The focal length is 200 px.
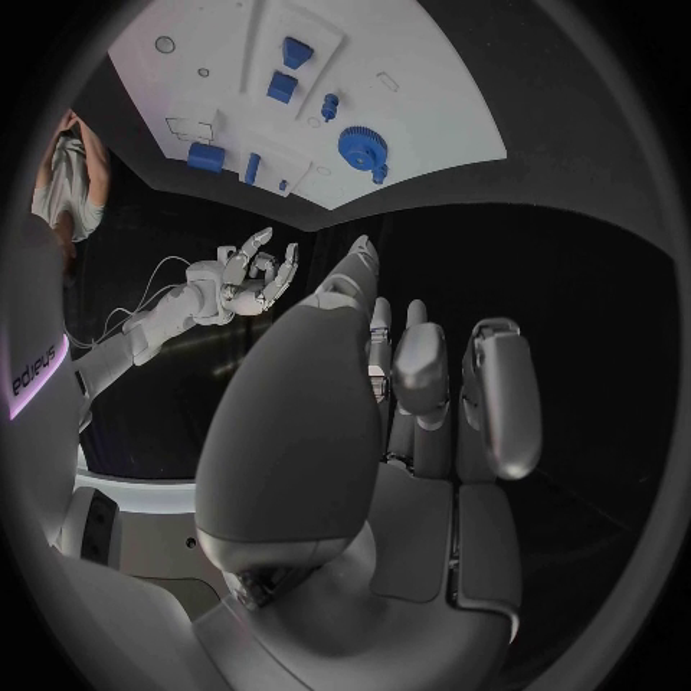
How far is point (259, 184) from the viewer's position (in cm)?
32.4

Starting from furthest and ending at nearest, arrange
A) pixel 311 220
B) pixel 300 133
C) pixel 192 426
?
pixel 192 426 > pixel 311 220 > pixel 300 133

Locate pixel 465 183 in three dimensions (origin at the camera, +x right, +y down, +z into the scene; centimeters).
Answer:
(15.9, -17.6, 19.7)

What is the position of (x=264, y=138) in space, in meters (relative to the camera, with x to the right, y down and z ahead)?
(-0.116, -0.232, 0.196)

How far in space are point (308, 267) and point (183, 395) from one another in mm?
947

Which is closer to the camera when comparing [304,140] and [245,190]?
[304,140]

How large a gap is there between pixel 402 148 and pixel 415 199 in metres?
0.128

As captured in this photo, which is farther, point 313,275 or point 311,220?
point 313,275

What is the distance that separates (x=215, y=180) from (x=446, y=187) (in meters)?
0.520

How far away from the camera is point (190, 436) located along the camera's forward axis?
35.30 inches

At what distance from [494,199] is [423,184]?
10.7 centimetres

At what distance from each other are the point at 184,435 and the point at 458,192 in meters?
1.444

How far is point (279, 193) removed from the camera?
0.351 metres

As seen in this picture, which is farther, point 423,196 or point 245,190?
point 245,190

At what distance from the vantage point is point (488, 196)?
19.3cm

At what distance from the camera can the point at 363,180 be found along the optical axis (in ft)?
0.891

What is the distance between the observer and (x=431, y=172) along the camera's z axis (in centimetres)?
19.5

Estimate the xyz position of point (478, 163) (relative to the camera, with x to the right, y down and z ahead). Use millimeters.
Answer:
(153, -172, 156)

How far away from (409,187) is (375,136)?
12.6 centimetres

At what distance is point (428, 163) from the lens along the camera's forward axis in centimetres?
18.3

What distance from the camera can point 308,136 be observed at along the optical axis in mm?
188

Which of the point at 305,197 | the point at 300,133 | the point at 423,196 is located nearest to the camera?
the point at 300,133

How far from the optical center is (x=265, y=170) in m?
0.272
